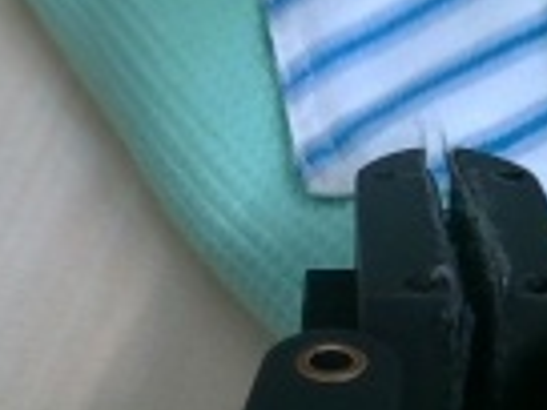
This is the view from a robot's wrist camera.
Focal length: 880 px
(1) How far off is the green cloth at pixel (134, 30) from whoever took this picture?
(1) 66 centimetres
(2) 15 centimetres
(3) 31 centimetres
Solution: (2) 15 centimetres
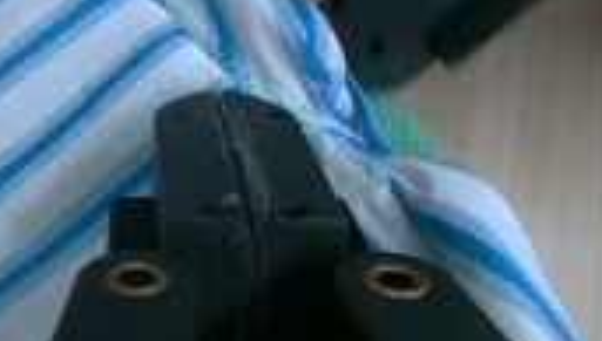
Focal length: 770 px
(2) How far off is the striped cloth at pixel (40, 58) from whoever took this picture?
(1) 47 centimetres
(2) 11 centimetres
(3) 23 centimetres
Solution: (2) 11 centimetres
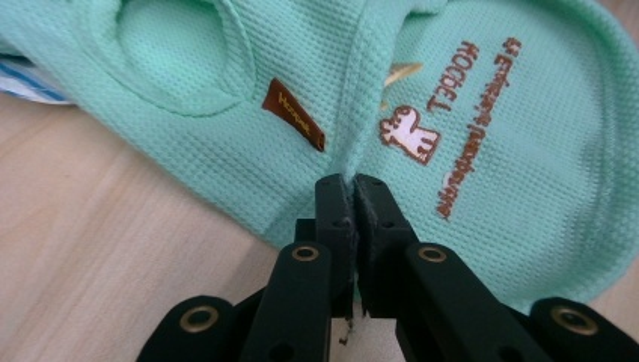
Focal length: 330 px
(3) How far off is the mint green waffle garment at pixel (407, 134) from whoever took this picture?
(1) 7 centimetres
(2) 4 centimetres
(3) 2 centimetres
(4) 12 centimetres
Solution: (4) 12 centimetres
